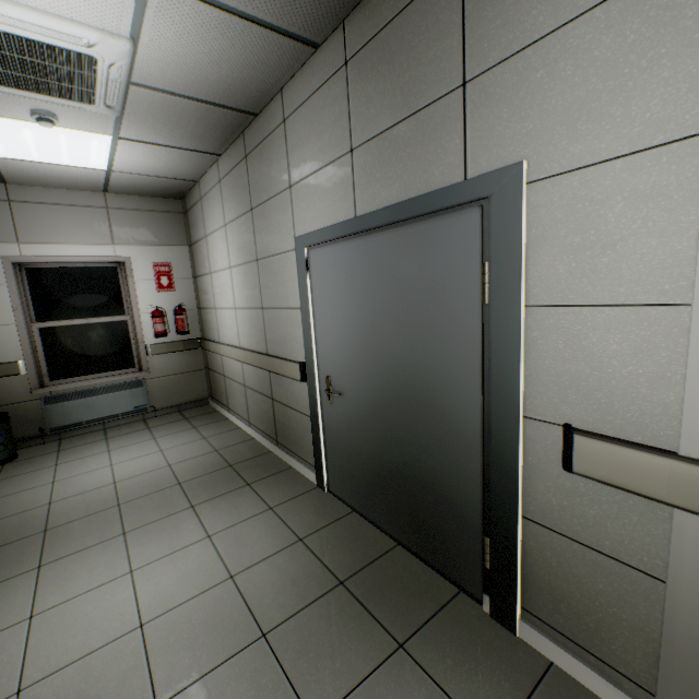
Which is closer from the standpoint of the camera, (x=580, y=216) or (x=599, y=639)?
(x=580, y=216)

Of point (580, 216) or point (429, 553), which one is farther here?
point (429, 553)

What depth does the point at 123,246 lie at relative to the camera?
5031 millimetres

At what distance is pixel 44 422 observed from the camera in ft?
15.3

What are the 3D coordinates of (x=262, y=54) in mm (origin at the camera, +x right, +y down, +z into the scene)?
(-565, -1922, 2273)

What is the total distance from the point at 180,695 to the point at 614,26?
3076 mm

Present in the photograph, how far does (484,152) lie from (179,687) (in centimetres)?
277

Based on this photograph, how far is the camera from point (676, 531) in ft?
3.83

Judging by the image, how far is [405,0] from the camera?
171 cm

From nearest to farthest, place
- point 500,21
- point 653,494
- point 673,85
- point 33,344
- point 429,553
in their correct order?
point 673,85 < point 653,494 < point 500,21 < point 429,553 < point 33,344

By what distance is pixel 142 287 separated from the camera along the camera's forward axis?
205 inches

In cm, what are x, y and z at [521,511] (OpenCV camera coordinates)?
(81, 76, 164)

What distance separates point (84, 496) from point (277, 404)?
6.42ft

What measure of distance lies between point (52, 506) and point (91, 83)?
345 cm

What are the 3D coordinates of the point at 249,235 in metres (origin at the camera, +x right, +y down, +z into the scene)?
(-1.03, -1.18, 3.61)

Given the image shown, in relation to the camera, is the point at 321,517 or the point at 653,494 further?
the point at 321,517

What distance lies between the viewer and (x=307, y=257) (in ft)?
9.07

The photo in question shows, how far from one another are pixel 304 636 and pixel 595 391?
1.83m

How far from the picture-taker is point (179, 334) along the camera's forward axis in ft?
17.7

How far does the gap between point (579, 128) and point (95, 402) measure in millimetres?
5889

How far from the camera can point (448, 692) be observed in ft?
4.95

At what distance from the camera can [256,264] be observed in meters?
3.59

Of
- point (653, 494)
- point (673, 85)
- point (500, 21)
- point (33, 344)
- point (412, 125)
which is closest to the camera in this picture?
point (673, 85)
